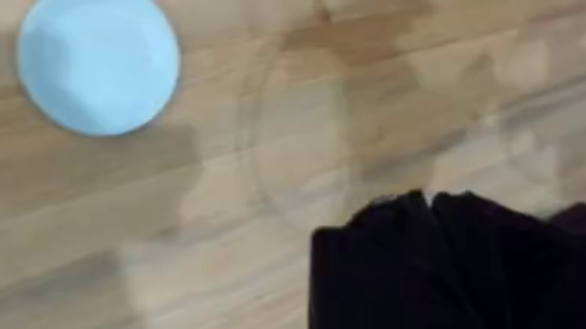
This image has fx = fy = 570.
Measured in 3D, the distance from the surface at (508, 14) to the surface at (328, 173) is 29.8 cm.
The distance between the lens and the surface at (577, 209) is 74.0 cm.
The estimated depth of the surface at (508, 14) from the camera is 65.1 cm.
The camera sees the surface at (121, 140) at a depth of 44.6 cm.
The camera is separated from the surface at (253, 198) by 50.8 cm.
